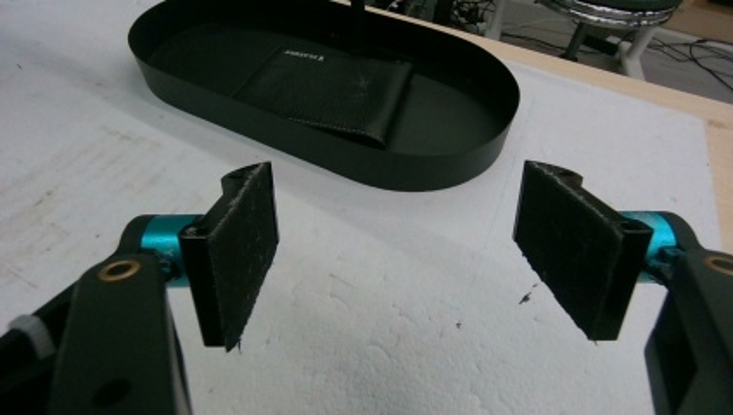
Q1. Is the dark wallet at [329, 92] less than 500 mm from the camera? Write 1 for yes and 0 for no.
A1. 1

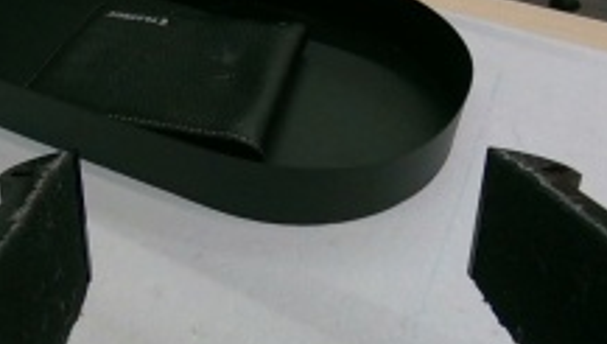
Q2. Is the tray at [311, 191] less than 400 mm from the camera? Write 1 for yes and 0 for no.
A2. 1

